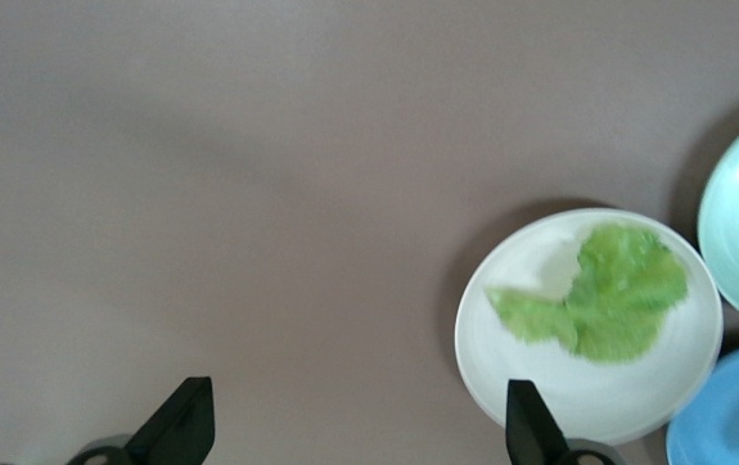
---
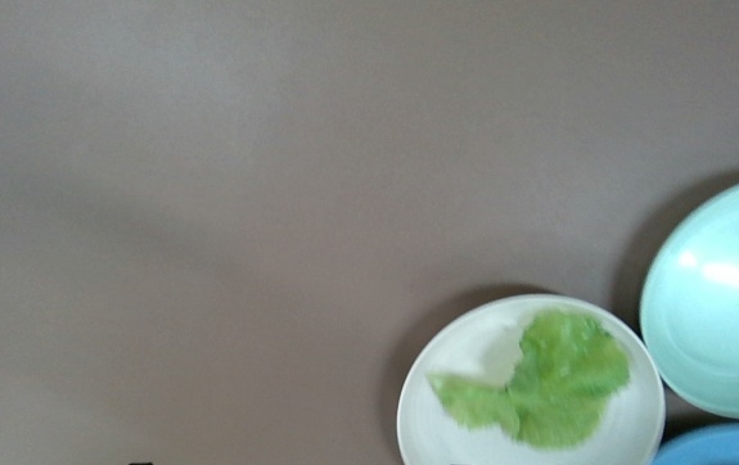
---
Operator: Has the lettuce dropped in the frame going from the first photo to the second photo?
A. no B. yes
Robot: B. yes
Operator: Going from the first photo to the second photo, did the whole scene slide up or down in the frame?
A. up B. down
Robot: B. down
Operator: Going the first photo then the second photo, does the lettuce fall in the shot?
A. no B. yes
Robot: B. yes
